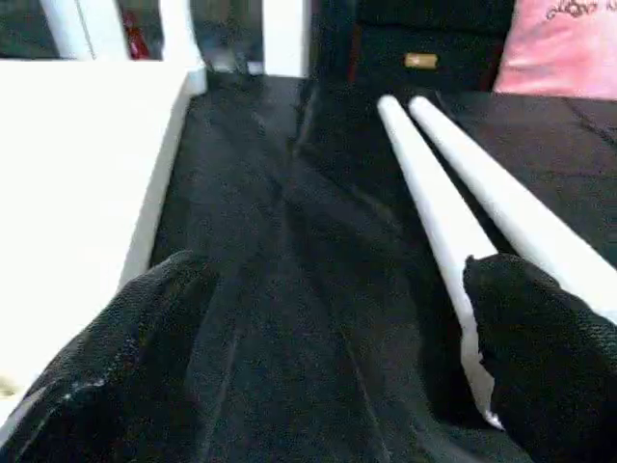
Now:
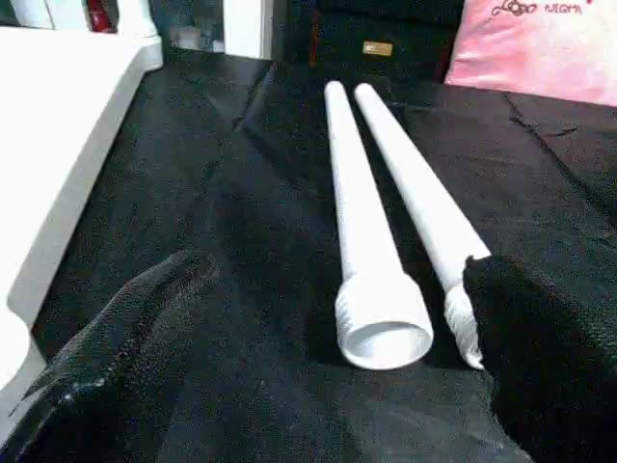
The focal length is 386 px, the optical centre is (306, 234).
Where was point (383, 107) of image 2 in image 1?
[447, 121]
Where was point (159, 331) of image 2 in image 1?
on the gripper
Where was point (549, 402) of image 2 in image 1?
on the gripper
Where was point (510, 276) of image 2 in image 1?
on the gripper
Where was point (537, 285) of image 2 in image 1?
on the gripper
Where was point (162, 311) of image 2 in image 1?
on the gripper
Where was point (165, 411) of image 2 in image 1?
on the gripper
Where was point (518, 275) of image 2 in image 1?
on the gripper
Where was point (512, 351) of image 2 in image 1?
on the gripper
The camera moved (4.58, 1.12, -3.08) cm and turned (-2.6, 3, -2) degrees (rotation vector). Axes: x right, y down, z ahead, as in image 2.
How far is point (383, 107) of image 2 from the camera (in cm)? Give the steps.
Same point in image 1: (447, 121)
Lens distortion: small
Without the rotation = (447, 121) rotated by (2.6, -3, 2) degrees = (430, 109)
Disparity in x = 430 - 383 = 47 px
Pixels from centre = 430 - 306 = 124 px
Depth = (focal length × move right - pixels from centre × move ahead) / disparity = (386 × 4.58 - 124 × (-3.08)) / 47 = (1767.88 - (-381.92)) / 47 = 2149.8 / 47 = 45.7 cm
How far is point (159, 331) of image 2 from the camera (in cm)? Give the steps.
Same point in image 1: it moves with the camera, so can't triangulate
Depth ≈ 6.8 cm
